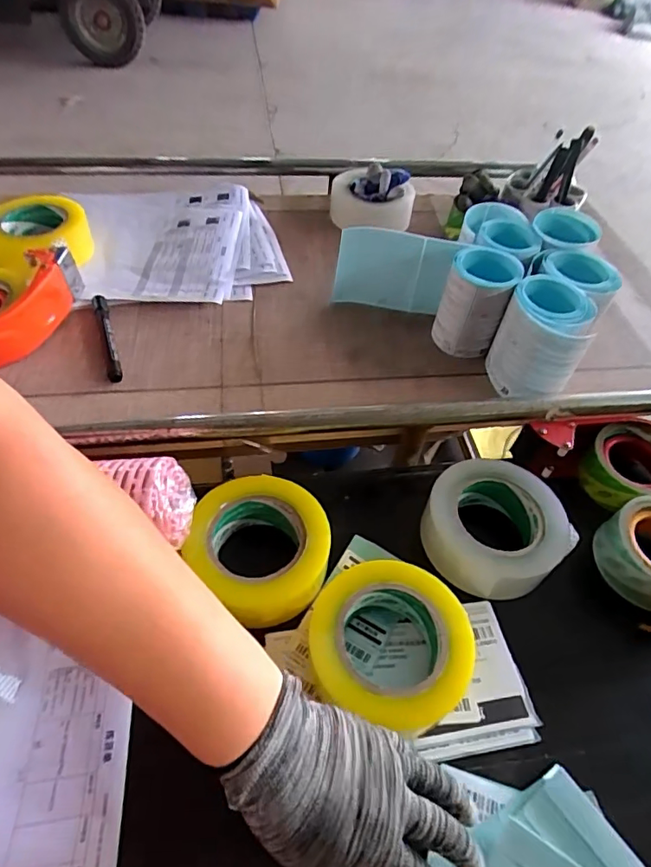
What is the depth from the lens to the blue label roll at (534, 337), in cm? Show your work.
Edges: (558, 278), (506, 398)
Real span across the line of sight: about 14.2 cm
Apparent span = sqrt((558 - 506)^2 + (398 - 278)^2) = 131 px
Focal length: about 510 px
Distance = focal length * real span / apparent span = 510 * 14.2 / 131 = 55.3 cm
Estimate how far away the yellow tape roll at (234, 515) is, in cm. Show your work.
Edges: (255, 475), (255, 629)
Real span across the line of sight: about 13.5 cm
Apparent span = 629 - 475 = 154 px
Distance = focal length * real span / apparent span = 510 * 13.5 / 154 = 44.7 cm
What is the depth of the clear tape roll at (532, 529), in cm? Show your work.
Edges: (419, 534), (578, 534)
Real span across the line of sight: about 14.8 cm
Apparent span = 578 - 419 = 159 px
Distance = focal length * real span / apparent span = 510 * 14.8 / 159 = 47.5 cm
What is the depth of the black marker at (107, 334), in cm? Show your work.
Edges: (98, 295), (117, 383)
Real span across the line of sight: about 10.1 cm
Apparent span = sqrt((117 - 98)^2 + (383 - 295)^2) = 90 px
Distance = focal length * real span / apparent span = 510 * 10.1 / 90 = 57.2 cm
